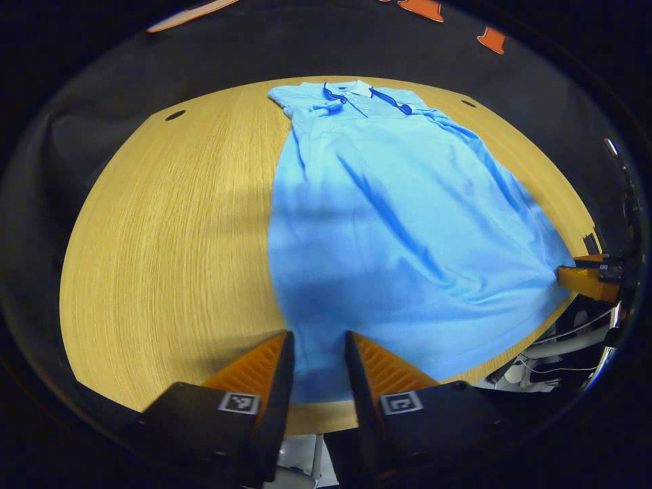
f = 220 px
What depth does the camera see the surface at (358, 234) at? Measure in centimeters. About 18.8 cm
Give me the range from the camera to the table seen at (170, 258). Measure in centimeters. About 17.9 cm
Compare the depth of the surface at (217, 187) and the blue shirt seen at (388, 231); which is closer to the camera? The blue shirt seen at (388, 231)
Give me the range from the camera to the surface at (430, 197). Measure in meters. About 0.214 m
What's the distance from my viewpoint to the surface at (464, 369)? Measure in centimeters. About 13.0 cm
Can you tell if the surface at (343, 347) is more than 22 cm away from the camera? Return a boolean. False
